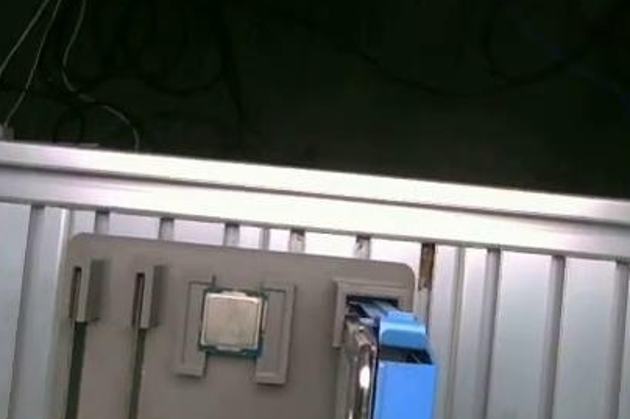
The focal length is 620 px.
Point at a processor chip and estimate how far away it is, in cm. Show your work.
Location: (231, 312)
Endpoints: (228, 353), (235, 291)
Size in pixels = √((235 − 228)² + (353 − 291)²) = 62 px
True size ≈ 3.6 cm
Depth = focal length × true size / size in pixels = 620 × 3.6 / 62 = 36.0 cm
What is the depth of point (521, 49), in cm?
121.9
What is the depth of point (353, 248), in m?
0.374
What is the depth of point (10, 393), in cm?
37.0
